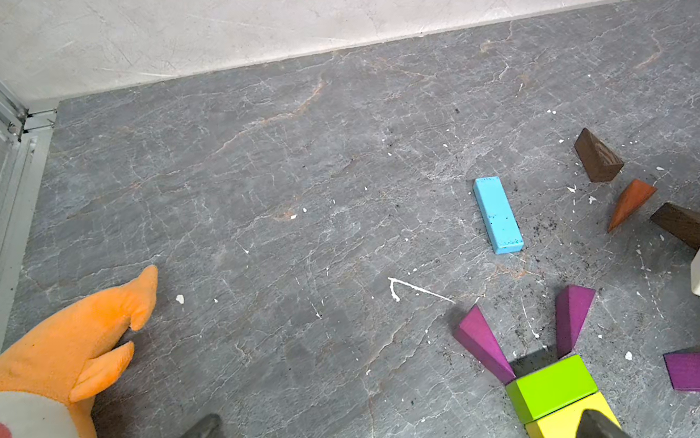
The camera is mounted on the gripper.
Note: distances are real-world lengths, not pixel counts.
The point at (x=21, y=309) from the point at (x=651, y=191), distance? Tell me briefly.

Looks like 63.4 cm.

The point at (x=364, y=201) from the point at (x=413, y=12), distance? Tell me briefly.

Looks like 34.9 cm.

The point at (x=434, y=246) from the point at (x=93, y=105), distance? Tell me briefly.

Looks like 47.6 cm.

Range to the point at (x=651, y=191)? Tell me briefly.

33.7 cm from the camera.

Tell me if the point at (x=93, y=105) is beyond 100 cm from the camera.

no

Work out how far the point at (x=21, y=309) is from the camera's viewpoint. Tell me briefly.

Looks like 36.9 cm.

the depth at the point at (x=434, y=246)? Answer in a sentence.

That's 36.0 cm.

